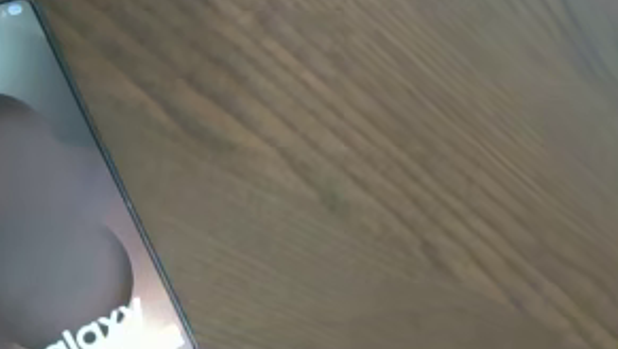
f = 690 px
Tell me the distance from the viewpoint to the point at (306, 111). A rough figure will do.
14 in.
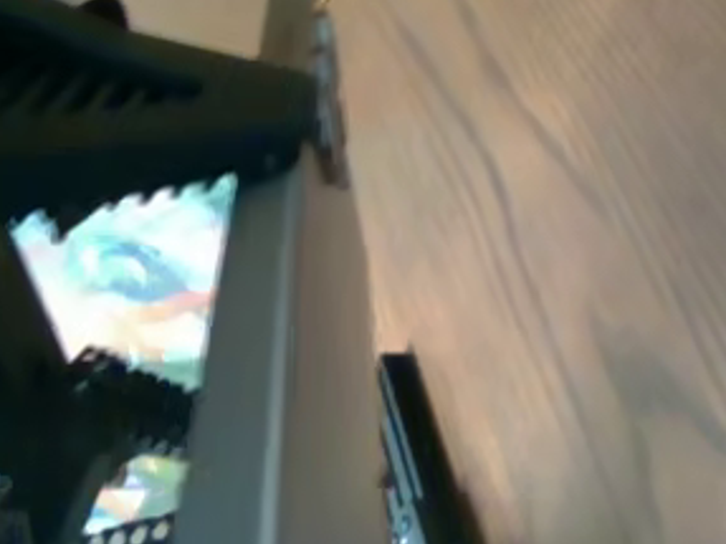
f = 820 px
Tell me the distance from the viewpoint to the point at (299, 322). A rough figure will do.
3 in.
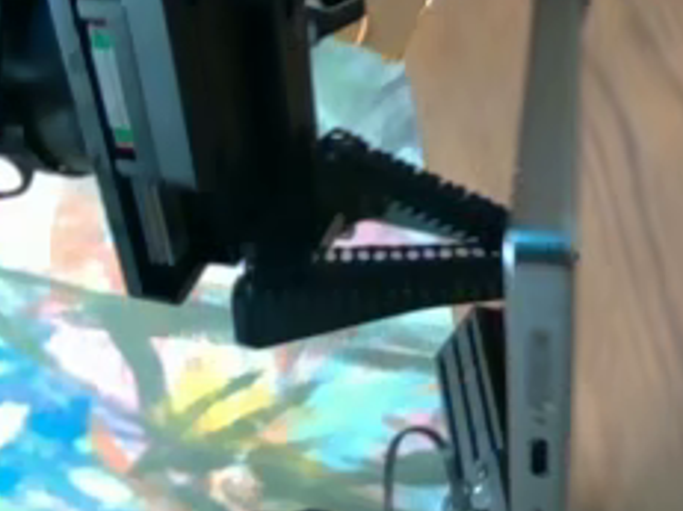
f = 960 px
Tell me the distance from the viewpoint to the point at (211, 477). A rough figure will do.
59 in.
